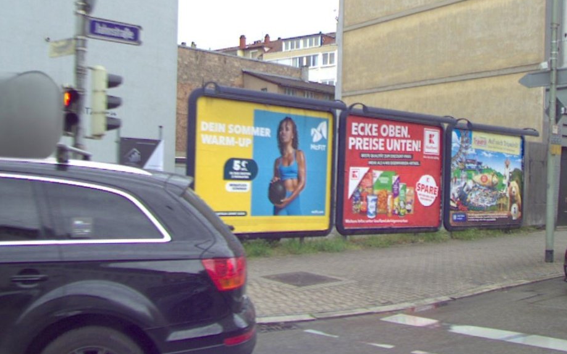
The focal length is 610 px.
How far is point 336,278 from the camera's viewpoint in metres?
10.0

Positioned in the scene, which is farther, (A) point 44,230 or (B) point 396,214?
(B) point 396,214

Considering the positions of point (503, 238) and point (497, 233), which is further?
point (497, 233)

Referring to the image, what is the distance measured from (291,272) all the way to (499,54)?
1446 centimetres

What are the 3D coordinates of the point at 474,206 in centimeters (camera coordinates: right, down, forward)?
(523, 79, 1702)

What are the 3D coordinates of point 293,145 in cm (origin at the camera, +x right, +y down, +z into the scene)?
(21, -65, 1299)

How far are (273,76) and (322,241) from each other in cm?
4531

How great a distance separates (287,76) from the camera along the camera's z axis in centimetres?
6005

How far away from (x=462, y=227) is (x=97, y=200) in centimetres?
1413

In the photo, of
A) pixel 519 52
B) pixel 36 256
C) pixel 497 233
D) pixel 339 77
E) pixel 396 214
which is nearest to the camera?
pixel 36 256

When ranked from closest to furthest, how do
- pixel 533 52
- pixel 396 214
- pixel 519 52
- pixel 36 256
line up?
1. pixel 36 256
2. pixel 396 214
3. pixel 533 52
4. pixel 519 52

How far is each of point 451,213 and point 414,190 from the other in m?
1.51

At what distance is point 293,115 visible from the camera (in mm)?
13002

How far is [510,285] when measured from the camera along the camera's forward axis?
10.1 meters

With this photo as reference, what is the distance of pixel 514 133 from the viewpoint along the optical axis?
18.3 meters

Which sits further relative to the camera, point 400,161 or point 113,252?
point 400,161

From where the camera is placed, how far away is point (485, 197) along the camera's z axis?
17.4m

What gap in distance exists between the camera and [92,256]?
364cm

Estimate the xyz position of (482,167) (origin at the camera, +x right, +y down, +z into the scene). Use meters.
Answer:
(5.52, -0.26, 17.25)

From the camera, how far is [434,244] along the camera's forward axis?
15033mm

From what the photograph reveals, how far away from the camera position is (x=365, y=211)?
14.4 meters

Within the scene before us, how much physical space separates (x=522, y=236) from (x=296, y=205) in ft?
25.5

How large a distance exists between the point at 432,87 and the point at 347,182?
11.1m
